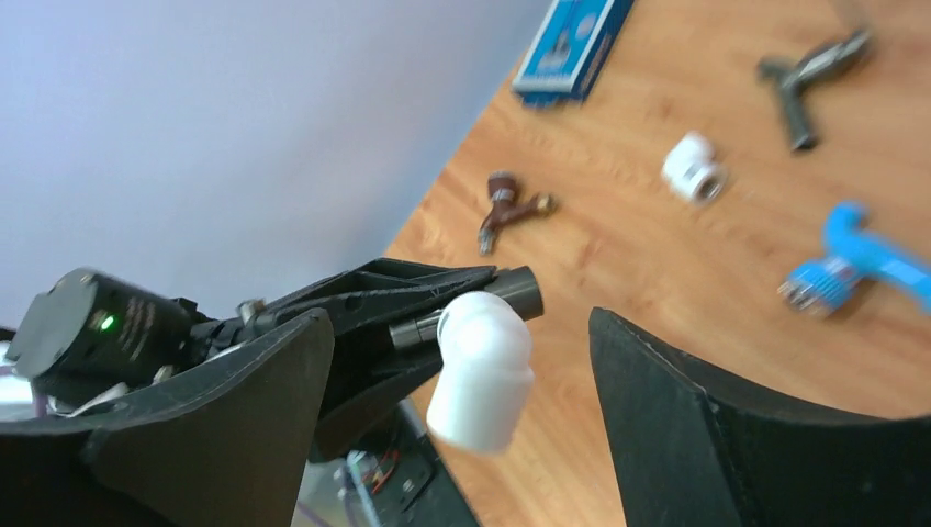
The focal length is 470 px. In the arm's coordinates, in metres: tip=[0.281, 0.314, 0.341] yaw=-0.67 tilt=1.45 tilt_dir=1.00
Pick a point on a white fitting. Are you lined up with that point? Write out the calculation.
White fitting: at (483, 334)
Spot straight below the gripper: (494, 342)
Error right in the image: about -0.004 m
Error up in the image: about 0.003 m
Image right, in the arm's axes = (cos(yaw), sin(yaw)) = (cos(-0.67), sin(-0.67)) = (0.784, -0.621)
Image up, in the arm's axes = (-sin(yaw), cos(yaw)) = (0.621, 0.784)
Move = error right * image right + error up * image up = -0.004 * (0.784, -0.621) + 0.003 * (0.621, 0.784) = (-0.001, 0.005) m
New position = tip + move = (0.281, 0.314) + (-0.001, 0.005) = (0.280, 0.319) m
Length of the move = sqrt((-0.001)^2 + 0.005^2) = 0.005 m
Lined up (within 0.02 m)? 0.005 < 0.02, so yes
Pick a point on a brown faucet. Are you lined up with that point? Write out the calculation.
Brown faucet: at (508, 213)
Spot straight below the gripper: (494, 342)
Error right in the image: about -0.166 m, ignoring height (the point only appears right of the landing spot because of the viewpoint)
Error up in the image: about 0.291 m
Image right, in the arm's axes = (cos(yaw), sin(yaw)) = (cos(-0.67), sin(-0.67)) = (0.784, -0.621)
Image up, in the arm's axes = (-sin(yaw), cos(yaw)) = (0.621, 0.784)
Move = error right * image right + error up * image up = -0.166 * (0.784, -0.621) + 0.291 * (0.621, 0.784) = (0.051, 0.331) m
New position = tip + move = (0.281, 0.314) + (0.051, 0.331) = (0.332, 0.645) m
Length of the move = sqrt(0.051^2 + 0.331^2) = 0.335 m
Lined up (within 0.02 m)? 0.335 >= 0.02, so no
